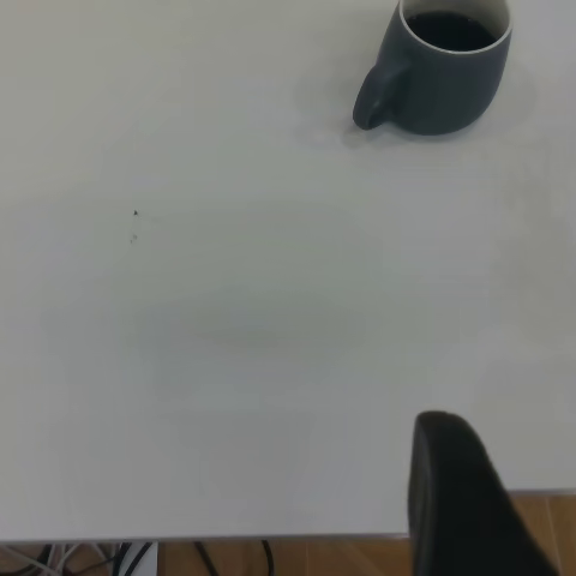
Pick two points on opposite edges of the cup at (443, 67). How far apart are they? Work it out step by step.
True size ≈ 9.3 cm
Edge pixels: (372, 67), (504, 67)
Size in pixels = 504 − 372 = 132 px
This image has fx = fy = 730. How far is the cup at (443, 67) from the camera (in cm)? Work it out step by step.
Depth = focal length × true size / size in pixels = 730 × 9.3 / 132 = 51.4 cm
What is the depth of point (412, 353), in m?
0.504
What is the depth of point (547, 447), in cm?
47.5
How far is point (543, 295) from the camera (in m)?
0.521
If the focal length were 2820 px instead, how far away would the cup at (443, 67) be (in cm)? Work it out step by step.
Depth = focal length × true size / size in pixels = 2820 × 9.3 / 132 = 198.7 cm
